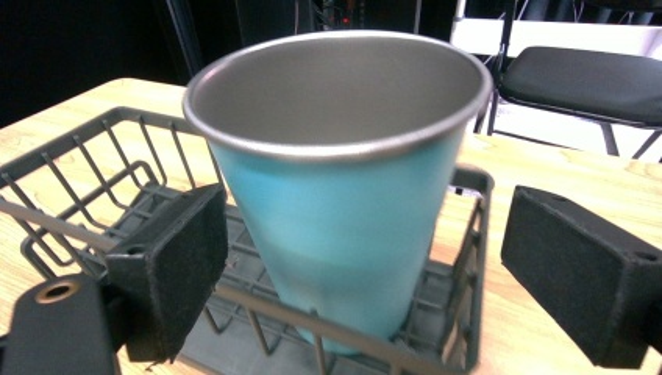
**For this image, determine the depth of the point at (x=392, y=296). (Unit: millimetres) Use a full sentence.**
The distance between the lens and the point at (x=392, y=296) is 126 millimetres.

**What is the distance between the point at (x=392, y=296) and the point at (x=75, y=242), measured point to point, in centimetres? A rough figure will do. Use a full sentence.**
From the point at (x=392, y=296) to the point at (x=75, y=242) it is 27 centimetres.

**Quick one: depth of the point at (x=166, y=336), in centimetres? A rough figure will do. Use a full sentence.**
Relative to the camera, the point at (x=166, y=336) sits at a depth of 6 centimetres.

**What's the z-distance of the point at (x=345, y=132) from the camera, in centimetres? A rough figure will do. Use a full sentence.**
In this image, the depth of the point at (x=345, y=132) is roughly 14 centimetres.

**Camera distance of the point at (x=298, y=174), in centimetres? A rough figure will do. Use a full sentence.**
Seen from the camera, the point at (x=298, y=174) lies at a depth of 8 centimetres.

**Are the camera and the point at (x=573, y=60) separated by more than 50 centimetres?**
Yes.

